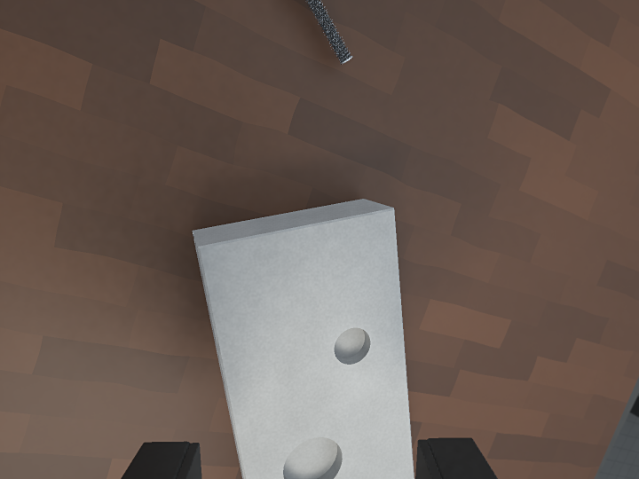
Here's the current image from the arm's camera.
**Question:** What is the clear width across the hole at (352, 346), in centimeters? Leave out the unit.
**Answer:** 1.1

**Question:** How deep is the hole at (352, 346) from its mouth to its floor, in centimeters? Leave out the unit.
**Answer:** 0.4

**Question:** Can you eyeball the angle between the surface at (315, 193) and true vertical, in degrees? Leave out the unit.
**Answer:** 90

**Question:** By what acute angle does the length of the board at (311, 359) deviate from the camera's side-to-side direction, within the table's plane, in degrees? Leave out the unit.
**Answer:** 83

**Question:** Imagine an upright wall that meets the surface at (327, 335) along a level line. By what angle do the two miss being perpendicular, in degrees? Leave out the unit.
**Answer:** 0

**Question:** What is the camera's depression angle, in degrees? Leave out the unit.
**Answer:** 67

